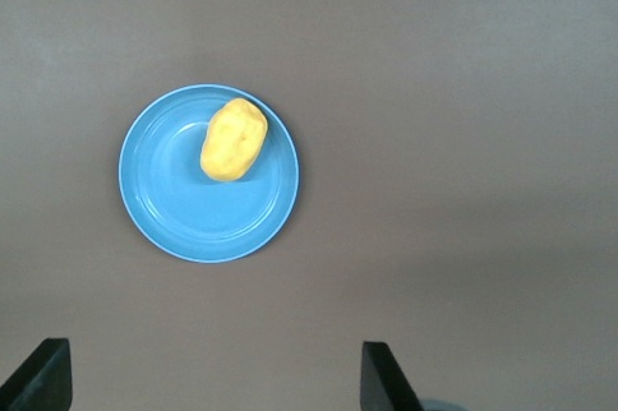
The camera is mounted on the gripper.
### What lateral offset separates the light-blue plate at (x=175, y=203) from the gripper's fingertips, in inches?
Left 2.9 inches

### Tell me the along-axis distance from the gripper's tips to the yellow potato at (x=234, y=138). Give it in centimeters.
35.6 centimeters

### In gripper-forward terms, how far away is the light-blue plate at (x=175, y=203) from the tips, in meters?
0.404 meters

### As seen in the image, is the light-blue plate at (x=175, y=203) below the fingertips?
No

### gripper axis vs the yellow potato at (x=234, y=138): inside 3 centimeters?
No

